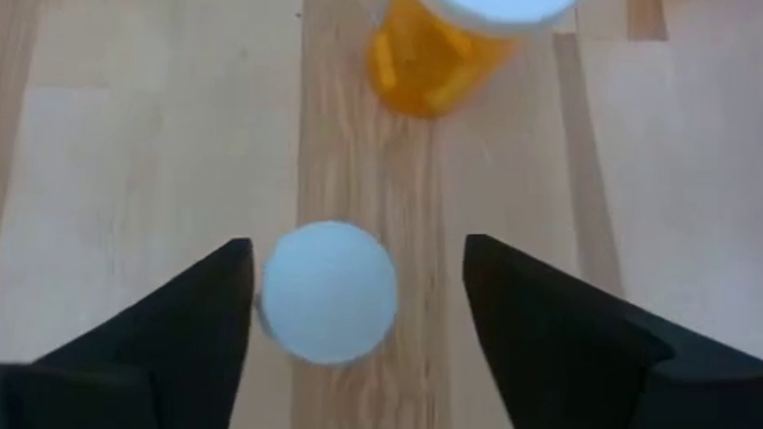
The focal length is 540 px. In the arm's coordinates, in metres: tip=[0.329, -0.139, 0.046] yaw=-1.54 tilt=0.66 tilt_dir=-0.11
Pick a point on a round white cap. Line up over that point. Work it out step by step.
Round white cap: pixel (328, 289)
Going straight down, the gripper lands at: (355, 260)
Gap right in the image ≈ -0.007 m
Gap up in the image ≈ -0.007 m
Image right, in the arm's axes = (cos(yaw), sin(yaw)) = (cos(-1.54), sin(-1.54)) = (0.031, -1.000)
Image up, in the arm's axes = (-sin(yaw), cos(yaw)) = (1.000, 0.031)
Move = gap right × image right + gap up × image up = -0.007 × (0.031, -1.000) + (-0.007) × (1.000, 0.031) = (-0.007, 0.007) m
Goal = tip + move = (0.329, -0.139) + (-0.007, 0.007) = (0.322, -0.132) m
Distance to move = √((-0.007)² + 0.007²) = 0.010 m
Lined up to begin with (within 0.02 m)? 0.010 < 0.02, so yes
